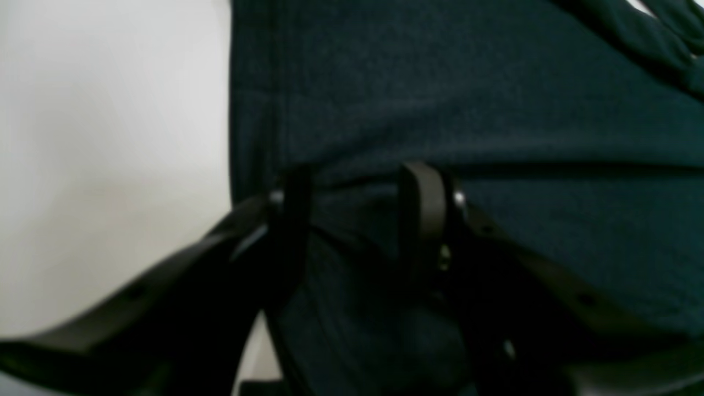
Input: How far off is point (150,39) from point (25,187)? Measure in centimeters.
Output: About 6.7 centimetres.
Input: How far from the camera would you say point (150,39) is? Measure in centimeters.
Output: About 11.3 centimetres.
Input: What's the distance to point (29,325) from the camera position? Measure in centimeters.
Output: About 9.4 centimetres.
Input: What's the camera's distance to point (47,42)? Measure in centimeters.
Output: About 10.3 centimetres.
